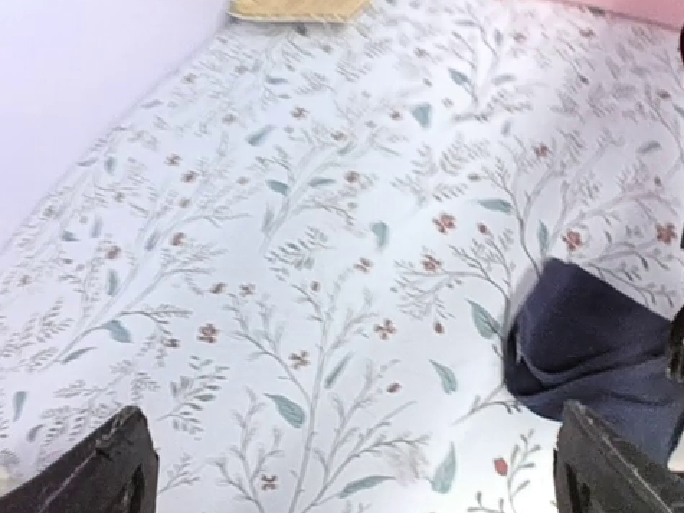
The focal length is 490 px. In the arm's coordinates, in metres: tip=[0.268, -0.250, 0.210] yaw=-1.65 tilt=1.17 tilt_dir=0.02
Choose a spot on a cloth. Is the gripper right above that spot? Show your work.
Cloth: pixel (585, 345)
Going straight down, the gripper lands at: (432, 504)
Gap right in the image ≈ 0.102 m
Gap up in the image ≈ 0.082 m
Image right, in the arm's axes = (cos(yaw), sin(yaw)) = (cos(-1.65), sin(-1.65)) = (-0.079, -0.997)
Image up, in the arm's axes = (-sin(yaw), cos(yaw)) = (0.997, -0.079)
Move = gap right · image right + gap up · image up = 0.102 · (-0.079, -0.997) + 0.082 · (0.997, -0.079) = (0.074, -0.108) m
New position = tip + move = (0.268, -0.250) + (0.074, -0.108) = (0.342, -0.358) m
Distance to move = √(0.074² + (-0.108)²) = 0.131 m
Lined up (within 0.02 m)? 0.131 ≥ 0.02, so no
